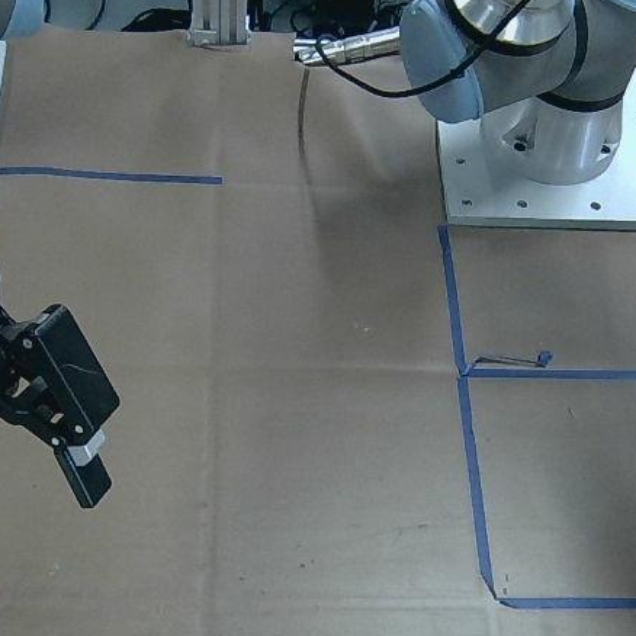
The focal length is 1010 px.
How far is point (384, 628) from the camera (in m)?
0.850
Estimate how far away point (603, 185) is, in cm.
109.8
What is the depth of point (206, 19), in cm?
116.0
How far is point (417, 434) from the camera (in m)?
0.948
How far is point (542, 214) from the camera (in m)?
1.083
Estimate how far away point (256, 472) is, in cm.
91.8
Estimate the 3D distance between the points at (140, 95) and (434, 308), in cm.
43.3
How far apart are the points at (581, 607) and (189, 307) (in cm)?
46.5
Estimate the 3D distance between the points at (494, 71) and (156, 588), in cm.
54.4
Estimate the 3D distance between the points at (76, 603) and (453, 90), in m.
0.561
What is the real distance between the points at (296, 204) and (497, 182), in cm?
21.9
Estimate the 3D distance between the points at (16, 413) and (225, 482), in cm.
43.2
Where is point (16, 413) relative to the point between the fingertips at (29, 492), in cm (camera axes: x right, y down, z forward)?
1.0, -4.1, -6.2
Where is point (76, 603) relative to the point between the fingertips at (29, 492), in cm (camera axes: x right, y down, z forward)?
-3.7, 10.4, 29.6
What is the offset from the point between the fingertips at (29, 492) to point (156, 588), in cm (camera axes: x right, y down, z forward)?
2.8, 9.4, 30.9
